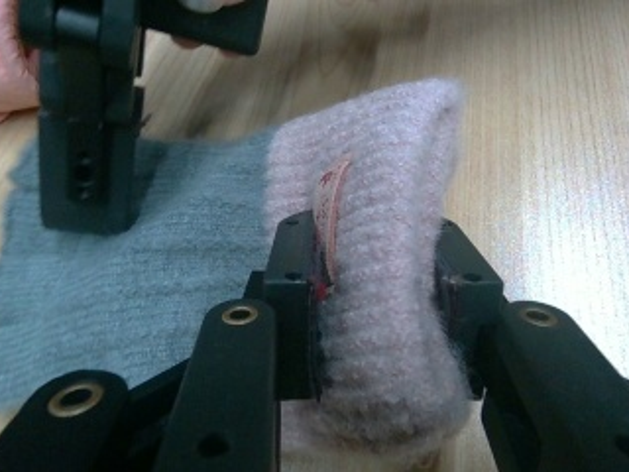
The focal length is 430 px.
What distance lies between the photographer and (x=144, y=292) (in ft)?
0.401

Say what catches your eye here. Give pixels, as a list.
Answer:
- pink cuff [380,244]

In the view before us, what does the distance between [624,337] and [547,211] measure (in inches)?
1.53

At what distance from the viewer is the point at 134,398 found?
0.208 feet

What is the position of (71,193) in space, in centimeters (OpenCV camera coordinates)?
(-7.4, -1.3, 13.2)

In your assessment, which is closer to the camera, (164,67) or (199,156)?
(199,156)

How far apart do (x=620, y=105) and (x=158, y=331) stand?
0.156m

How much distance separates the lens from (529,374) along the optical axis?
0.059m

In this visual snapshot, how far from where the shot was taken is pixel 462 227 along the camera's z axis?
0.127 meters

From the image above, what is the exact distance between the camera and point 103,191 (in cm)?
13.4

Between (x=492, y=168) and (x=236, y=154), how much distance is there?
0.088 m

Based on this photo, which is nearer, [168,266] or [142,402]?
[142,402]

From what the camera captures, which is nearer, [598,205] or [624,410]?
[624,410]

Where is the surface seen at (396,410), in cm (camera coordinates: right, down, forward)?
(1.5, 3.1, 7.6)

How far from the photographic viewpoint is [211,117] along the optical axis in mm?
179

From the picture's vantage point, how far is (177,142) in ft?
0.554

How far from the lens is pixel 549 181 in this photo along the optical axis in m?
0.127

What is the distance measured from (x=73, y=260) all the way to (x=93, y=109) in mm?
58
